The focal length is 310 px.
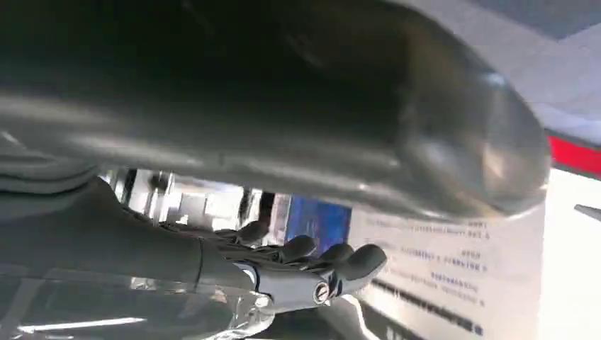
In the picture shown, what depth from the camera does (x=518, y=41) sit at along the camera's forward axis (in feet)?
4.855

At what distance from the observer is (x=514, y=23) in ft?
4.532

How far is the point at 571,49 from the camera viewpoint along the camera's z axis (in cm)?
146.3

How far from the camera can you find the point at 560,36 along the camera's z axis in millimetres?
1399

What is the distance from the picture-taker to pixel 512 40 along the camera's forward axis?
1489 mm

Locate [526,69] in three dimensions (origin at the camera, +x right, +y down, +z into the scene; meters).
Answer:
(1.245, -0.568, 1.672)

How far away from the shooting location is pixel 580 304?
7.435 ft

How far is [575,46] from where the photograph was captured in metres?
1.439

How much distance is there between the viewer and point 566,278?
7.487 ft

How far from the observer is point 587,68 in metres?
1.577
